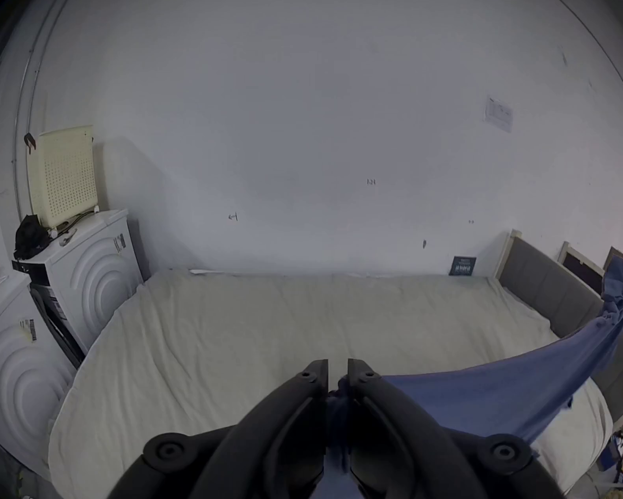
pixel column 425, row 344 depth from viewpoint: 66.4 centimeters.
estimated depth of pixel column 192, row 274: 101.6 centimeters.
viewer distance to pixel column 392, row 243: 108.7 centimeters.
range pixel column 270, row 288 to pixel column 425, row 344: 65.8 centimeters.
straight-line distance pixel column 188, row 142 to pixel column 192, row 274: 63.5 centimeters.
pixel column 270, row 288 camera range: 94.8 centimeters.
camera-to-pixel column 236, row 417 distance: 43.4 centimeters.
